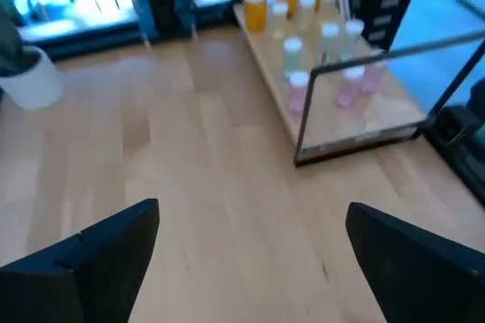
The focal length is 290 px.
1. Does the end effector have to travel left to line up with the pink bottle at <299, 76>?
No.
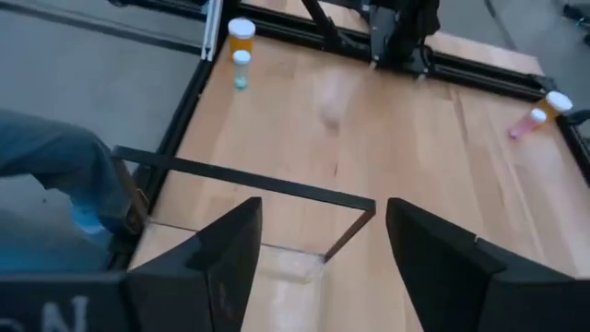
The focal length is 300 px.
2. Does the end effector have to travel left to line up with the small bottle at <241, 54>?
Yes.
